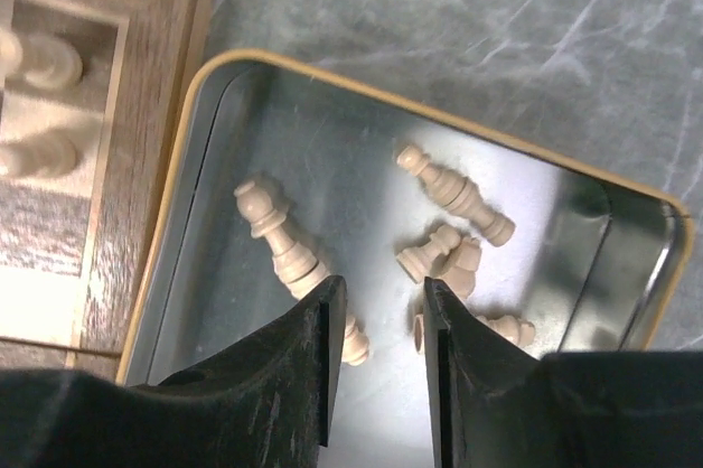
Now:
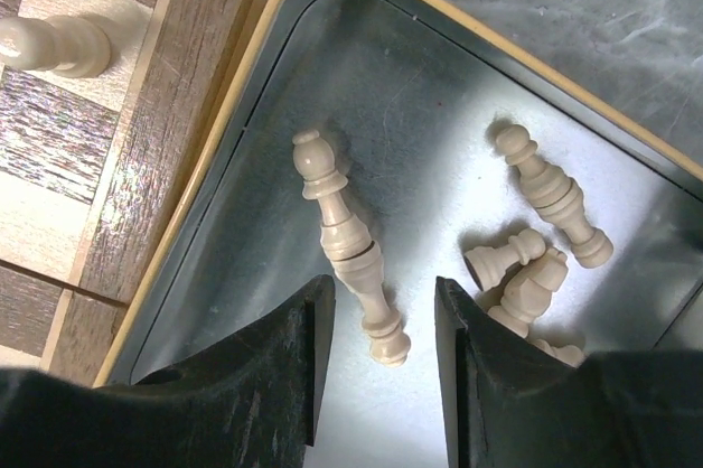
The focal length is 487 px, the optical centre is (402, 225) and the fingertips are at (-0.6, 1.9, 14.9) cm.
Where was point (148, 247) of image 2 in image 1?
[131, 303]
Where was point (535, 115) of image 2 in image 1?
[427, 133]
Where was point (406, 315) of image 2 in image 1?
[361, 317]
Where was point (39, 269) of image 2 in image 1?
[45, 339]
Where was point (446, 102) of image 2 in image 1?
[352, 138]
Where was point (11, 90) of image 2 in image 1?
[1, 200]
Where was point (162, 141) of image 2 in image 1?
[129, 214]
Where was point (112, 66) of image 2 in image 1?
[78, 164]
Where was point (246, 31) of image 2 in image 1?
[180, 116]
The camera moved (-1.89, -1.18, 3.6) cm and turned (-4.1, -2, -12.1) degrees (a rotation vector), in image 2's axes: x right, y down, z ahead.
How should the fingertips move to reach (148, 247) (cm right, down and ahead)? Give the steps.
Same point in image 1: (131, 303)
Lens distortion: small
Corrected for the turn = (131, 303) rotated by (4.1, 2, 12.1) degrees = (148, 212)
Parallax in y = 212 − 247 = -35 px
Pixels from centre = 212 − 225 = -13 px
Depth = (focal length × move down − pixels from centre × move ahead) / parallax = (487 × (-1.18) − (-13) × 3.6) / (-35) = (-574.66 − (-46.8)) / (-35) = -527.86 / (-35) = 15.1 cm
Right of the camera = (x − centre x) × depth / focal length = (148 − 402) × 15.1 / 487 = -7.9 cm
Down from the camera = (y − centre y) × depth / focal length = (247 − 225) × 15.1 / 487 = 0.7 cm
Offset = (right, down, depth) − fingertips = (-7.9, 0.7, 15.1) − (-0.6, 1.9, 14.9) = (-7.3, -1.2, 0.2) cm
Would the fingertips close on that exact spot? no
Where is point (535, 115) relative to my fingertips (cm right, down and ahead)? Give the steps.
Same point in image 1: (427, 133)
Lens distortion: small
Corrected for the turn = (427, 133) rotated by (4.1, 2, 12.1) degrees = (467, 106)
Parallax in x = 467 − 535 = -68 px
Pixels from centre = 467 − 402 = 65 px
Depth = (focal length × move right − pixels from centre × move ahead) / parallax = (487 × (-1.89) − 65 × 3.6) / (-68) = (-920.43 − 234) / (-68) = -1154.43 / (-68) = 17.0 cm
Right of the camera = (x − centre x) × depth / focal length = (535 − 402) × 17.0 / 487 = 4.6 cm
Down from the camera = (y − centre y) × depth / focal length = (115 − 225) × 17.0 / 487 = -3.8 cm
Offset = (right, down, depth) − fingertips = (4.6, -3.8, 17.0) − (-0.6, 1.9, 14.9) = (5.2, -5.7, 2.1) cm
Would the fingertips close on that exact spot? no
